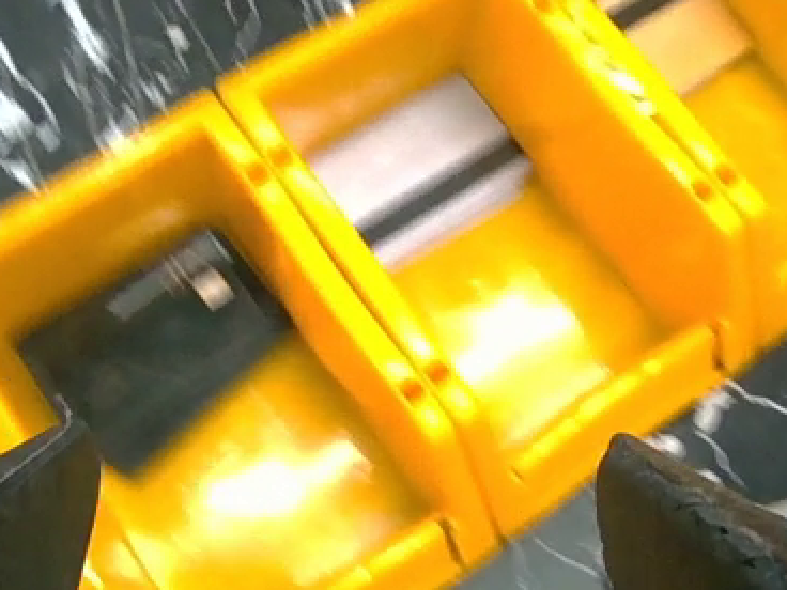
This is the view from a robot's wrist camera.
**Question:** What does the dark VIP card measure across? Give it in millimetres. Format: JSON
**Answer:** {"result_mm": 58}

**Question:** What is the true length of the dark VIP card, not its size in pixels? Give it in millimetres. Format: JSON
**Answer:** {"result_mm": 84}

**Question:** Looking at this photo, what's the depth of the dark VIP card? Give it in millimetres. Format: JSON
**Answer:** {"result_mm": 350}

